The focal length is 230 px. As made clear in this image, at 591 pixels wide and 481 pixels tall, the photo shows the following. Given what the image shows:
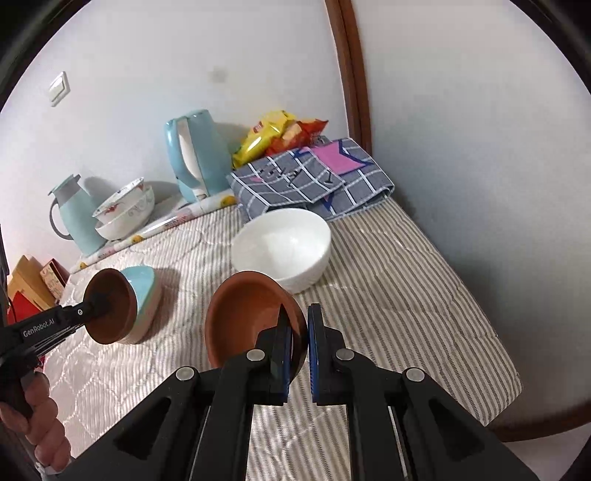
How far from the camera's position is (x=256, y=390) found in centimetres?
6.4

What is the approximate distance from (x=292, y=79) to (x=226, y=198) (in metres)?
0.37

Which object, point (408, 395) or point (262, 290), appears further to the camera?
point (262, 290)

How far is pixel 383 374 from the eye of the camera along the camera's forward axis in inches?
2.78

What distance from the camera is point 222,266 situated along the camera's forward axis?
34.0 cm

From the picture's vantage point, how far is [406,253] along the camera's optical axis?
29.7 centimetres

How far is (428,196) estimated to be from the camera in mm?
438

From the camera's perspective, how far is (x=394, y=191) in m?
0.58

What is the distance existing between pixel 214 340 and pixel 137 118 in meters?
0.64

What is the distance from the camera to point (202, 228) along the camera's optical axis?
425mm

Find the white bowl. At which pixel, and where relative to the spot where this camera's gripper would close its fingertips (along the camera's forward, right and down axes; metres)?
(283, 246), offset (0.184, -0.024, -0.044)

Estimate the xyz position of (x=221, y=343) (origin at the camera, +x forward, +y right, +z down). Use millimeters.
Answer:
(121, -46, 54)

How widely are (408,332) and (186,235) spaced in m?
0.42

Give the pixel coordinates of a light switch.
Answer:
(59,88)

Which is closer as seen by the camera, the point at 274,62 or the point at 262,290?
the point at 262,290

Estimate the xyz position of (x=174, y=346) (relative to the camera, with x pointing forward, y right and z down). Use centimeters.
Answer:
(25.4, -16.8, 12.7)

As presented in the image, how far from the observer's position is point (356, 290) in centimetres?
27.1

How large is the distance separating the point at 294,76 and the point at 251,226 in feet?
1.52
